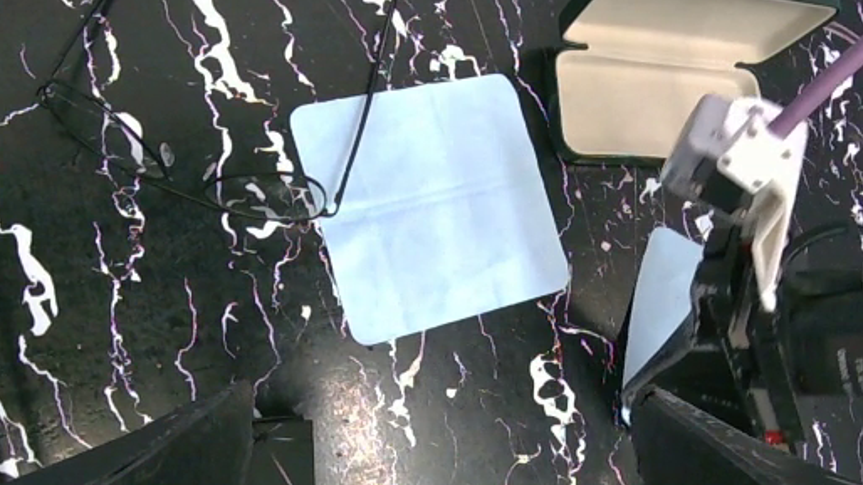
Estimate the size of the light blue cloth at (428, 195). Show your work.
Real size ≈ 13.4 cm
Opposite edges: (399, 91), (463, 317)
Size in pixels = √((463 - 399)² + (317 - 91)²) = 235 px
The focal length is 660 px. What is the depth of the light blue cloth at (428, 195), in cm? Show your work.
Depth = focal length · real size / size in pixels = 660 · 13.4 / 235 = 37.6 cm
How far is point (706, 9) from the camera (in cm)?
37.3
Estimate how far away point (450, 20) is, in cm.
38.9
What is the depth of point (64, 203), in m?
0.309
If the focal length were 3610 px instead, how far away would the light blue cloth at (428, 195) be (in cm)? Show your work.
Depth = focal length · real size / size in pixels = 3610 · 13.4 / 235 = 205.8 cm
